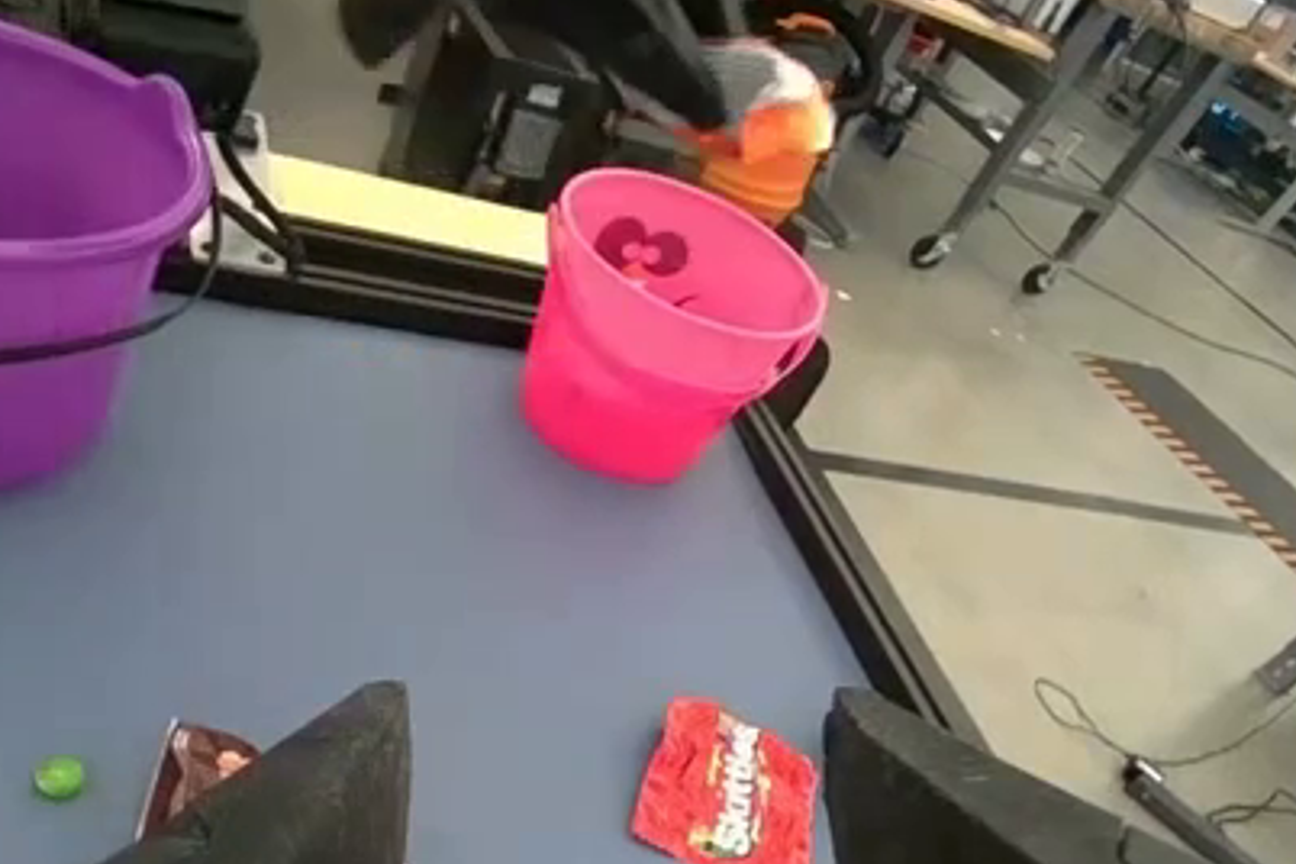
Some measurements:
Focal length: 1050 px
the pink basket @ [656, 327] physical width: 0.14 metres.
